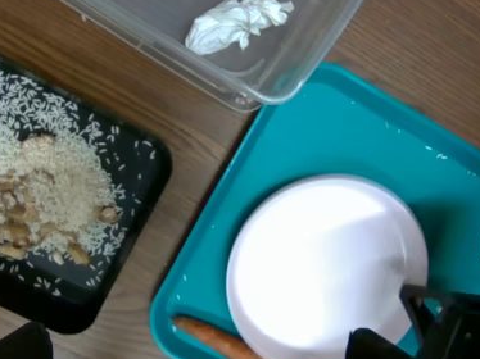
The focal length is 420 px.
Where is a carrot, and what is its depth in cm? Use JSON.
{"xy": [231, 348], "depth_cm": 38.3}
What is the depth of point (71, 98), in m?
0.357
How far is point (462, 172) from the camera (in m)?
0.387
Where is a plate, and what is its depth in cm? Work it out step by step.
Location: (329, 253)
Edge pixels: (234, 322), (417, 223)
Span in pixels = √((417 − 234)² + (322 − 223)²) = 208 px
True span ≈ 18.9 cm
Depth = focal length × true span / span in pixels = 420 × 18.9 / 208 = 38.2 cm
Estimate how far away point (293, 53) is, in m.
0.353
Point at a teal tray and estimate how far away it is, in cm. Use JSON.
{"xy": [343, 131], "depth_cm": 37.4}
